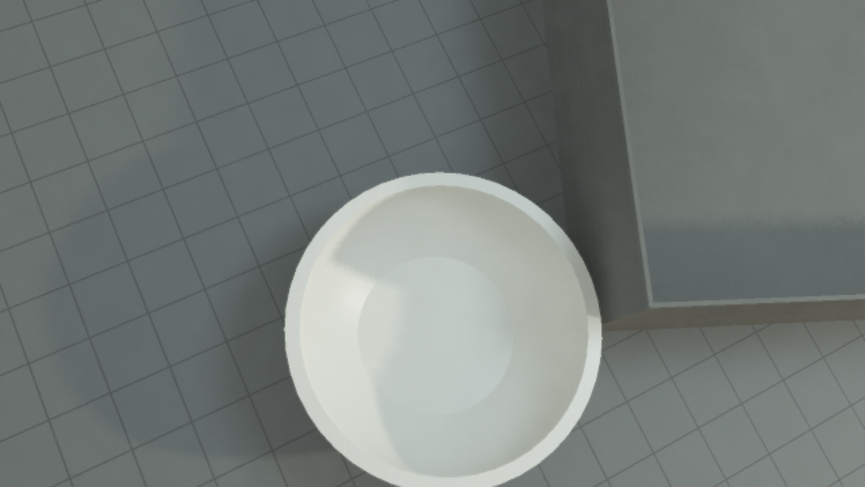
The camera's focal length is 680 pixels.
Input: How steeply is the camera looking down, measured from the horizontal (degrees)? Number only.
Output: 74
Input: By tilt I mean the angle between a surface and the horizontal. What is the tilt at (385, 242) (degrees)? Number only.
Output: 42
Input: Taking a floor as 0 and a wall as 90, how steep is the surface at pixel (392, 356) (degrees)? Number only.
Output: 0
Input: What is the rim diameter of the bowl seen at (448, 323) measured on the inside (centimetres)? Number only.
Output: 10.2
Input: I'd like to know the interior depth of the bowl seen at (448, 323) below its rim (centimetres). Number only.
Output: 2.9
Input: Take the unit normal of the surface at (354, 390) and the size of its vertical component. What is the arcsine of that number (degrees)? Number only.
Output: 50
